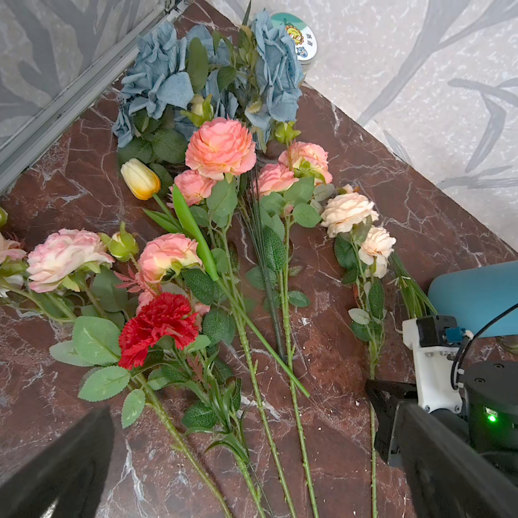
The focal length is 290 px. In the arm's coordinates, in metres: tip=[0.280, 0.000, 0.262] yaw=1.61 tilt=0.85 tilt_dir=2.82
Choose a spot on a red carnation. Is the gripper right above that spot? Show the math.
Red carnation: pixel (159, 325)
Going straight down, the gripper lands at: (176, 381)
Gap right in the picture ≈ -0.022 m
Gap up in the picture ≈ 0.044 m
Picture right, in the arm's axes = (cos(yaw), sin(yaw)) = (cos(1.61), sin(1.61)) = (-0.039, 0.999)
Picture up, in the arm's axes = (-sin(yaw), cos(yaw)) = (-0.999, -0.039)
Move = gap right × picture right + gap up × picture up = -0.022 × (-0.039, 0.999) + 0.044 × (-0.999, -0.039) = (-0.043, -0.024) m
Goal = tip + move = (0.280, 0.000) + (-0.043, -0.024) = (0.237, -0.024) m
Length of the move = √((-0.043)² + (-0.024)²) = 0.049 m
Lined up (within 0.02 m)? 0.049 ≥ 0.02, so no
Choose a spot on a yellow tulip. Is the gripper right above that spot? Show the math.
Yellow tulip: pixel (140, 179)
Going straight down, the gripper lands at: (176, 381)
Gap right in the picture ≈ -0.052 m
Gap up in the picture ≈ 0.196 m
Picture right, in the arm's axes = (cos(yaw), sin(yaw)) = (cos(1.61), sin(1.61)) = (-0.039, 0.999)
Picture up, in the arm's axes = (-sin(yaw), cos(yaw)) = (-0.999, -0.039)
Move = gap right × picture right + gap up × picture up = -0.052 × (-0.039, 0.999) + 0.196 × (-0.999, -0.039) = (-0.194, -0.060) m
Goal = tip + move = (0.280, 0.000) + (-0.194, -0.060) = (0.086, -0.060) m
Length of the move = √((-0.194)² + (-0.060)²) = 0.203 m
Lined up (within 0.02 m)? 0.203 ≥ 0.02, so no
